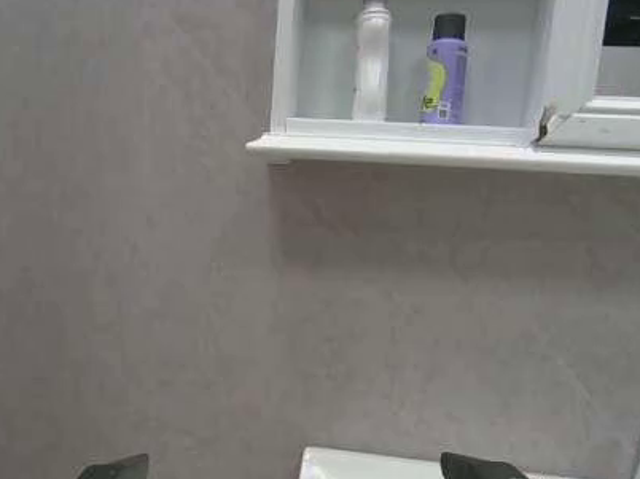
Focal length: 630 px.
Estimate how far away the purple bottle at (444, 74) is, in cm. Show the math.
True span ≈ 11.6 cm
Endpoints: (441, 123), (449, 13)
Span in pixels = sqrt((449 - 441)^2 + (123 - 13)^2) = 110 px
Depth = focal length * true span / span in pixels = 630 * 11.6 / 110 = 66.4 cm
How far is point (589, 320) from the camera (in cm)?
74.0
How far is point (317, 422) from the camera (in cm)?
82.0
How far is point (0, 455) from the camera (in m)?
0.91
